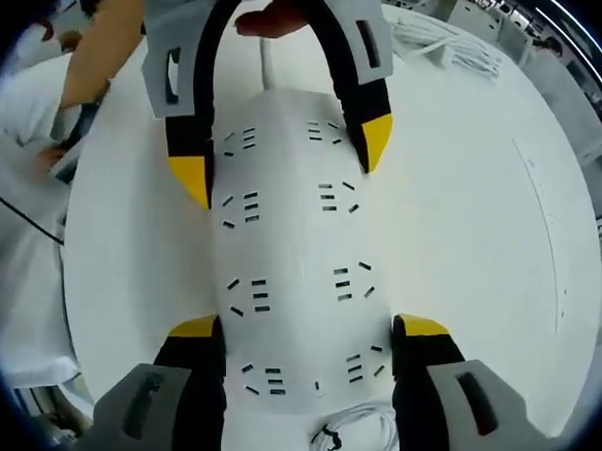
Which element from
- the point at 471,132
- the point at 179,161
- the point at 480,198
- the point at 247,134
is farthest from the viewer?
the point at 471,132

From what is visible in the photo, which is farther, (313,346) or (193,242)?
(193,242)

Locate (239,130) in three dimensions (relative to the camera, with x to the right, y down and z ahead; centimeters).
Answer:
(-4.0, -6.0, 12.6)

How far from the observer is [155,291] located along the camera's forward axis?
123 mm

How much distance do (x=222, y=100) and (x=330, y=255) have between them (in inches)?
6.56

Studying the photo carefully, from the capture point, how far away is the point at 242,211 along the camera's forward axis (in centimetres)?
11.0

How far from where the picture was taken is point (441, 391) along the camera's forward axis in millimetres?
38

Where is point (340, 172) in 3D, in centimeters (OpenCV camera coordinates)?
(2.2, -2.9, 11.8)

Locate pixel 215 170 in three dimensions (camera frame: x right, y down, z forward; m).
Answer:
(-0.052, -0.033, 0.124)

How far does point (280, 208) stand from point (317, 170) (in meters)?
0.03

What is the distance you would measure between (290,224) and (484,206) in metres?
0.17

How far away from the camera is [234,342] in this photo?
0.306ft

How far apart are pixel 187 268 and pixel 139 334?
0.07 m

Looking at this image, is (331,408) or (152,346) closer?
(331,408)

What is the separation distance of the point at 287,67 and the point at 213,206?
0.545 feet

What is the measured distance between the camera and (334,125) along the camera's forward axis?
0.421 feet

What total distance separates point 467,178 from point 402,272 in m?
0.11

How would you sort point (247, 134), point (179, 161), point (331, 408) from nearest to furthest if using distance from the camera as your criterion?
point (331, 408), point (179, 161), point (247, 134)

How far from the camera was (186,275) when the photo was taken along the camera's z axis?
5.00 inches

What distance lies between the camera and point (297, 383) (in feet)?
0.27

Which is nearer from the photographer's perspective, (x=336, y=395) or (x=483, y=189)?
(x=336, y=395)

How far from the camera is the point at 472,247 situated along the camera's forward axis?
0.14m

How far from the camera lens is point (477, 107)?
0.599 ft
